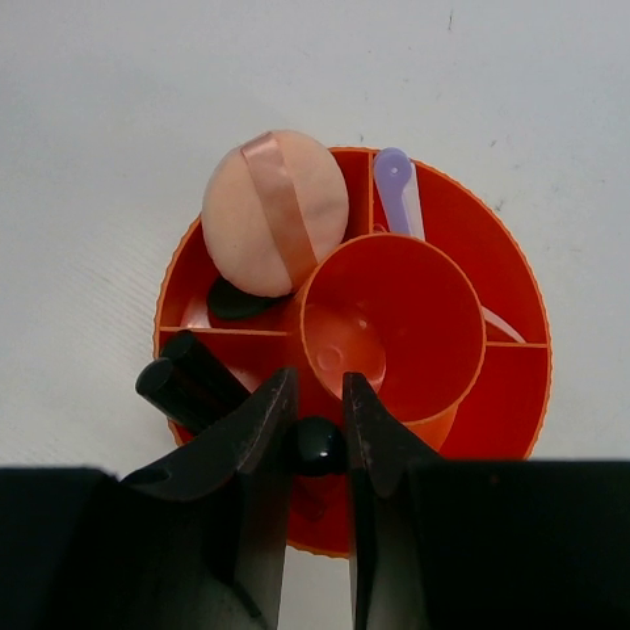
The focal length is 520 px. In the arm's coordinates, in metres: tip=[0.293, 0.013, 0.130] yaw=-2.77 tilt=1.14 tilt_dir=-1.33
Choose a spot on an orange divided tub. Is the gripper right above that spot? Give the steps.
Orange divided tub: pixel (483, 407)
Going straight down, the gripper lands at: (319, 382)
Error right in the image ≈ 0.085 m
Error up in the image ≈ -0.001 m
Image right, in the arm's axes = (cos(yaw), sin(yaw)) = (cos(-2.77), sin(-2.77)) = (-0.932, -0.363)
Image up, in the arm's axes = (-sin(yaw), cos(yaw)) = (0.363, -0.932)
Move = error right * image right + error up * image up = 0.085 * (-0.932, -0.363) + (-0.001) * (0.363, -0.932) = (-0.080, -0.030) m
Target = tip + move = (0.293, 0.013) + (-0.080, -0.030) = (0.213, -0.017) m
Distance to move = sqrt((-0.080)^2 + (-0.030)^2) = 0.085 m
Lined up (within 0.02 m)? 0.085 >= 0.02, so no
